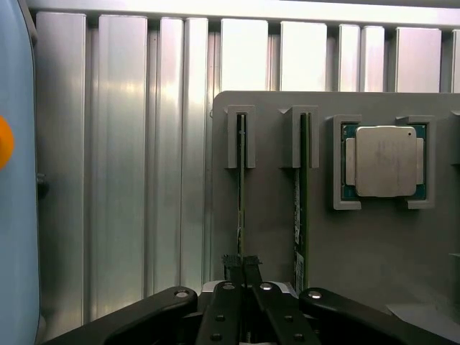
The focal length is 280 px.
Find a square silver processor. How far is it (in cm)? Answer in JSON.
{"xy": [385, 154], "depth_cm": 17.0}
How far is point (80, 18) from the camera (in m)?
0.182
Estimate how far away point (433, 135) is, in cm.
17.4
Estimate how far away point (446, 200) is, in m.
0.187
